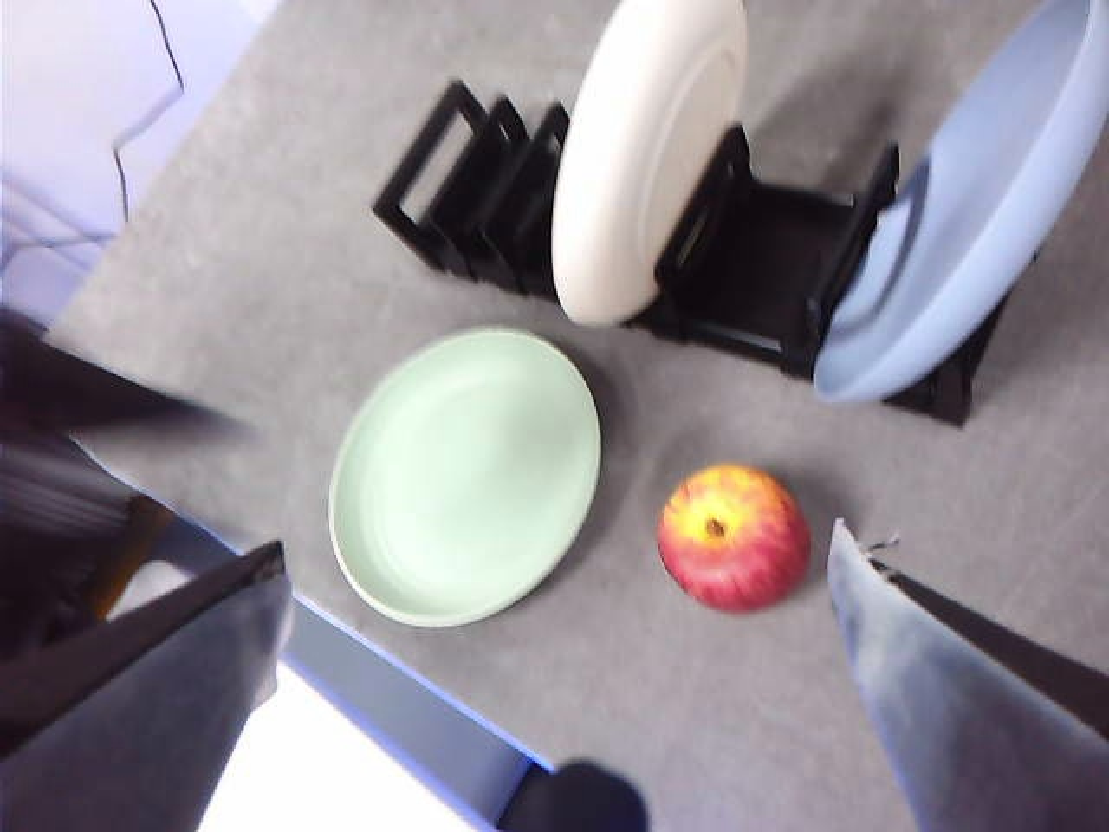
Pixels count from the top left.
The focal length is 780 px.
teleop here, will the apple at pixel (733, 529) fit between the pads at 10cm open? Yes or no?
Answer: Yes.
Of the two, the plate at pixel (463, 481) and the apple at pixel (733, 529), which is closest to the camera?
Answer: The apple.
